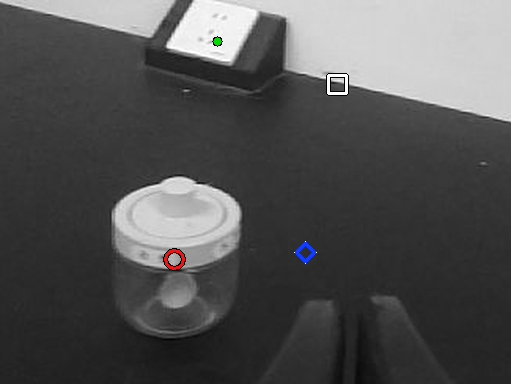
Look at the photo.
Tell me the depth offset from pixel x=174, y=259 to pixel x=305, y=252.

0.140 m more distance.

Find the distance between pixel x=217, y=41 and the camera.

It's about 0.914 m away.

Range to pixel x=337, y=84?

Its depth is about 0.936 m.

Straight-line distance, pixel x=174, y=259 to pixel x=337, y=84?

Estimated: 0.509 m.

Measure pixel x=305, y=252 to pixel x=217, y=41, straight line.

Just about 0.380 m.

